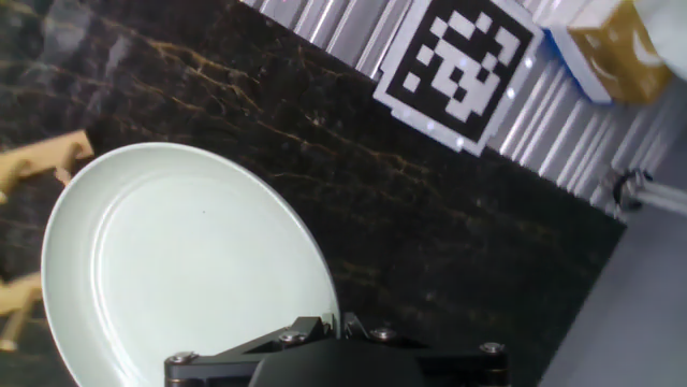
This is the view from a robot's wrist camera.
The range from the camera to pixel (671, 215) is 33.8 in.
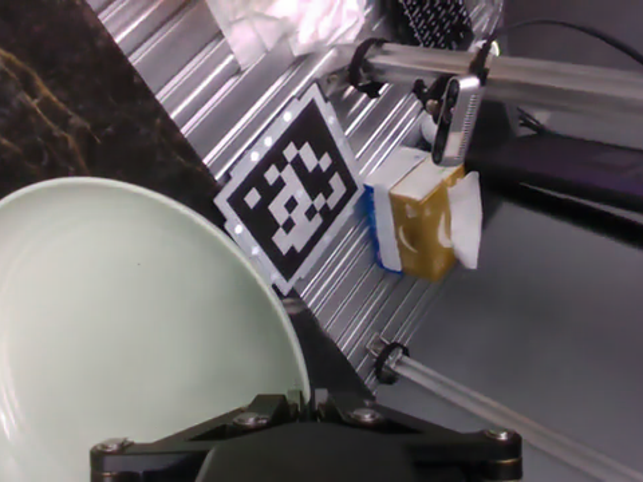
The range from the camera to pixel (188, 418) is 8.3 in.
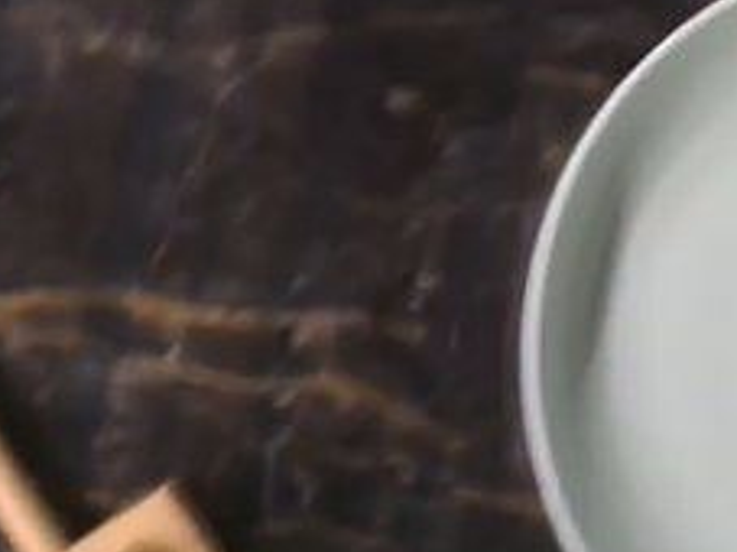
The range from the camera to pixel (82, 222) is 12.9 in.
